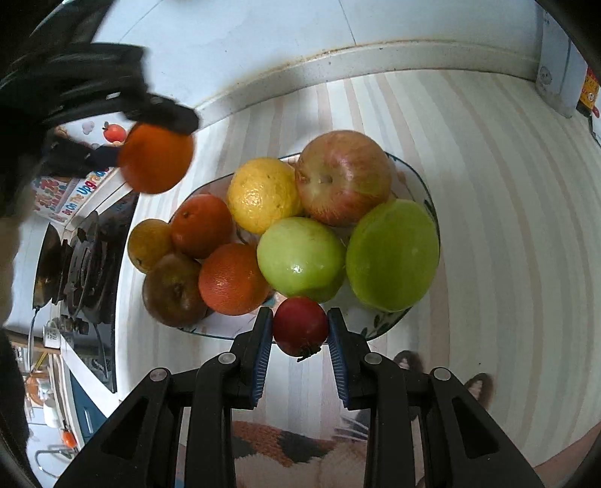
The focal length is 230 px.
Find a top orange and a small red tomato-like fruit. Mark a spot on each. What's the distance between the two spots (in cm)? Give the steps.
Top orange: pixel (155, 156), depth: about 10.6 cm
Small red tomato-like fruit: pixel (301, 327), depth: about 10.6 cm
Gap across the image: about 12.4 cm
Depth gap = 10.6 - 10.6 = 0.0 cm
Total distance = sqrt(gap across the image^2 + depth gap^2) = sqrt(12.4^2 + 0.0^2) = 12.4 cm
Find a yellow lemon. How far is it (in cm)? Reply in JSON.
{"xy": [261, 192], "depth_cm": 15.1}
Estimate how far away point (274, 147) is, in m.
0.247
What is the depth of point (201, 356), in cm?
20.8
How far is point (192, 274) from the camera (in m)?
0.172
